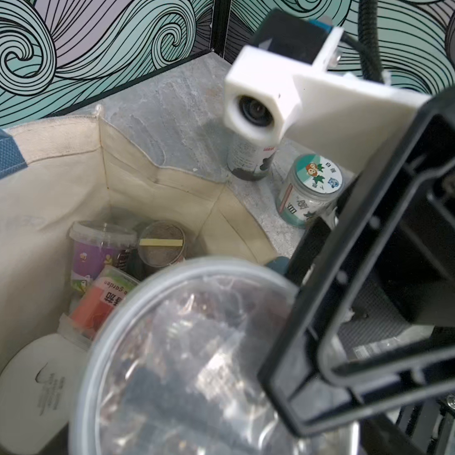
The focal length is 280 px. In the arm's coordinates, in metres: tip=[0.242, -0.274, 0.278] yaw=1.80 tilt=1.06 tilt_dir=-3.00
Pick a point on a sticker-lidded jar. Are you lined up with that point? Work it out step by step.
Sticker-lidded jar: at (311, 183)
Where the gripper would land if lowered vertically: (228, 393)
Error right in the image ≈ 0.156 m
Error up in the image ≈ 0.284 m
Image right, in the arm's axes = (cos(yaw), sin(yaw)) = (cos(1.80), sin(1.80)) = (-0.227, 0.974)
Image up, in the arm's axes = (-sin(yaw), cos(yaw)) = (-0.974, -0.227)
Move = error right × image right + error up × image up = 0.156 × (-0.227, 0.974) + 0.284 × (-0.974, -0.227) = (-0.312, 0.087) m
Goal = tip + move = (0.242, -0.274) + (-0.312, 0.087) = (-0.070, -0.187) m
Distance to move = √((-0.312)² + 0.087²) = 0.324 m
Lined up (within 0.02 m)? 0.324 ≥ 0.02, so no
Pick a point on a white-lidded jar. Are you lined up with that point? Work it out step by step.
White-lidded jar: at (32, 395)
Where the gripper would land if lowered vertically: (228, 393)
Error right in the image ≈ -0.138 m
Error up in the image ≈ 0.015 m
Image right, in the arm's axes = (cos(yaw), sin(yaw)) = (cos(1.80), sin(1.80)) = (-0.227, 0.974)
Image up, in the arm's axes = (-sin(yaw), cos(yaw)) = (-0.974, -0.227)
Move = error right × image right + error up × image up = -0.138 × (-0.227, 0.974) + 0.015 × (-0.974, -0.227) = (0.017, -0.138) m
Goal = tip + move = (0.242, -0.274) + (0.017, -0.138) = (0.259, -0.412) m
Distance to move = √(0.017² + (-0.138)²) = 0.139 m
Lined up (within 0.02 m)? 0.139 ≥ 0.02, so no
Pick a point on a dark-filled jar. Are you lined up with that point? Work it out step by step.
Dark-filled jar: at (250, 163)
Where the gripper would land if lowered vertically: (228, 393)
Error right in the image ≈ 0.077 m
Error up in the image ≈ 0.362 m
Image right, in the arm's axes = (cos(yaw), sin(yaw)) = (cos(1.80), sin(1.80)) = (-0.227, 0.974)
Image up, in the arm's axes = (-sin(yaw), cos(yaw)) = (-0.974, -0.227)
Move = error right × image right + error up × image up = 0.077 × (-0.227, 0.974) + 0.362 × (-0.974, -0.227) = (-0.370, -0.007) m
Goal = tip + move = (0.242, -0.274) + (-0.370, -0.007) = (-0.128, -0.281) m
Distance to move = √((-0.370)² + (-0.007)²) = 0.370 m
Lined up (within 0.02 m)? 0.370 ≥ 0.02, so no
